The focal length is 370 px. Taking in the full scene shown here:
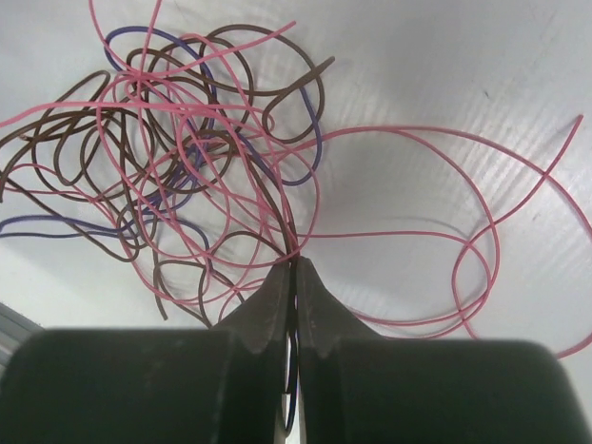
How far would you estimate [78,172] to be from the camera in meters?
0.198

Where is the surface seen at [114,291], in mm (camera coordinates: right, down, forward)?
(-107, 41, 218)

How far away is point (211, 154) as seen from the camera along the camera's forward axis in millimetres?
171

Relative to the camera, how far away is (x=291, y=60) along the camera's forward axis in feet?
0.510

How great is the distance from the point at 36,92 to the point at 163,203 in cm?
8.9

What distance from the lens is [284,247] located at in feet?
0.585

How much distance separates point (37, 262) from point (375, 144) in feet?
0.702

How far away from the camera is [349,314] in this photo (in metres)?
0.090

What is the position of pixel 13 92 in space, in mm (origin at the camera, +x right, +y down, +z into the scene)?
(-148, -68, 195)

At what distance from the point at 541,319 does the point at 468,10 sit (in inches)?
5.12

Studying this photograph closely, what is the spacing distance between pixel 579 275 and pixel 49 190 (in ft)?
0.869

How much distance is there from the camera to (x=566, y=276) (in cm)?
15.2

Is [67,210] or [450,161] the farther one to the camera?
[67,210]

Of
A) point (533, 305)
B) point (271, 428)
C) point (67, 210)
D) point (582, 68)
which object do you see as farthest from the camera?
point (67, 210)

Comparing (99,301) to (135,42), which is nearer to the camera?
(135,42)

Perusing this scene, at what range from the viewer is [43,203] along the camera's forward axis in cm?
21.0

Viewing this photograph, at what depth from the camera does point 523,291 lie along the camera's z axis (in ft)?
0.520

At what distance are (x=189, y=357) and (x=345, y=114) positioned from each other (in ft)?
0.459

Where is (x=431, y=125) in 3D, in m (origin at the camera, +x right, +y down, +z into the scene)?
(0.055, -0.039, 0.149)

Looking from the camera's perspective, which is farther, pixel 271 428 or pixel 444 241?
pixel 444 241

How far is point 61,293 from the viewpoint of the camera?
23.0 cm

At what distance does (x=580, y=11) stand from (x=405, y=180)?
79mm

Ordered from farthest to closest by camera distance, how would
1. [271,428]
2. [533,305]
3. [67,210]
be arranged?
[67,210], [533,305], [271,428]
